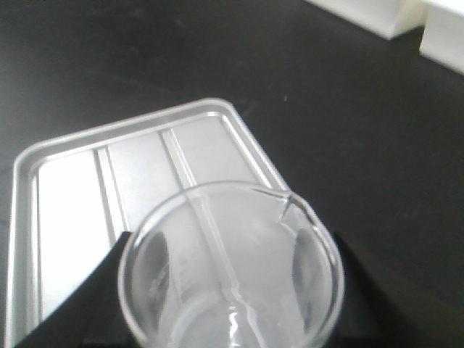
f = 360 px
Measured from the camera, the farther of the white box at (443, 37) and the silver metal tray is the white box.
